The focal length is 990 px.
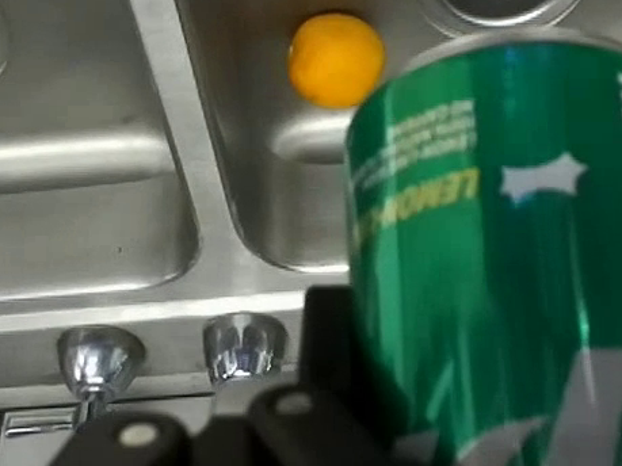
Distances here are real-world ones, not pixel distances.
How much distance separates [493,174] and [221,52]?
461 millimetres

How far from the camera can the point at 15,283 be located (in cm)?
67.3

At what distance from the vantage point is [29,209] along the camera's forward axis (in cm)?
70.3

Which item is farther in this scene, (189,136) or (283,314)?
(283,314)

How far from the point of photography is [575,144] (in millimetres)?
136

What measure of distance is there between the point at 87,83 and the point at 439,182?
1.873 ft

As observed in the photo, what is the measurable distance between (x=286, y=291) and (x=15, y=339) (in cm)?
19.0

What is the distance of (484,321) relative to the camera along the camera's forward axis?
0.130 meters

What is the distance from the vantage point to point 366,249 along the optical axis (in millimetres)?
148

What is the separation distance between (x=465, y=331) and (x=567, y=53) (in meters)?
0.044

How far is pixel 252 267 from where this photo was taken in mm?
642

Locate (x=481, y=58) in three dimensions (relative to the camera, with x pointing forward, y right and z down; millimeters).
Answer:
(143, 25, -25)

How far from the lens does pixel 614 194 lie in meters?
0.133

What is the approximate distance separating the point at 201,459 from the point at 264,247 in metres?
0.524

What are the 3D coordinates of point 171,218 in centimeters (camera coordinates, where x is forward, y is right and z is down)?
(67.5, -9.5, -1.0)

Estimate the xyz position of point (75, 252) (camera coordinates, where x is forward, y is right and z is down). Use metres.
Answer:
(0.678, -0.160, 0.013)

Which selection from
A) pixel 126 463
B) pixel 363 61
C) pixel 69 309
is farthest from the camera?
pixel 69 309

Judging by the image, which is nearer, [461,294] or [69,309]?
[461,294]

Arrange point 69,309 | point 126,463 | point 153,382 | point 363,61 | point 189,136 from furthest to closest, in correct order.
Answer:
point 153,382 > point 69,309 > point 363,61 > point 189,136 > point 126,463

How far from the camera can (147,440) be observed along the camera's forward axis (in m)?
0.117

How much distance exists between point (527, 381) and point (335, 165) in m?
0.569

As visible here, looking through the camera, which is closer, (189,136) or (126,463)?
(126,463)

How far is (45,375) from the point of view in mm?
718
